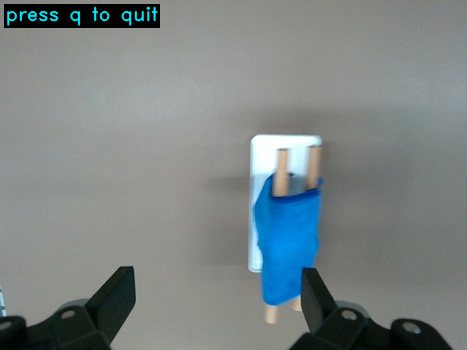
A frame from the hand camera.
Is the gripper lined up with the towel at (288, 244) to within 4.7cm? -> nope
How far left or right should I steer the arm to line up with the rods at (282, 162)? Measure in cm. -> right 6.3
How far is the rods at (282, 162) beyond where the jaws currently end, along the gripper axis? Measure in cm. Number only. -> 16.9
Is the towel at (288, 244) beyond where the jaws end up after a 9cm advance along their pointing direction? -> yep
